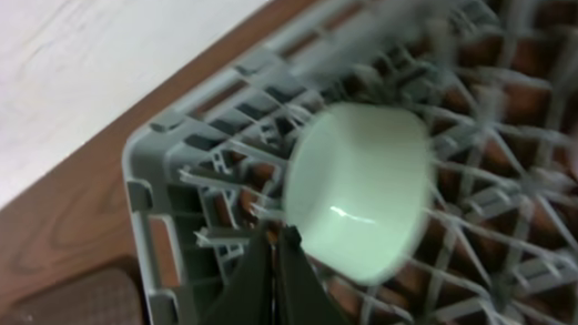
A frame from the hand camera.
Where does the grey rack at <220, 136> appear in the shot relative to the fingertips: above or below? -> above
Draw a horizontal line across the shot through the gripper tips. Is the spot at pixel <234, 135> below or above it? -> above
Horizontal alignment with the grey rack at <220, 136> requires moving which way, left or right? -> left
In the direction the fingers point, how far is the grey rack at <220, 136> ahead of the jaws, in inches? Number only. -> 10.3
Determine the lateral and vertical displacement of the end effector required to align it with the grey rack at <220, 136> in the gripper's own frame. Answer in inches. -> 1.9 to the left / 3.6 down
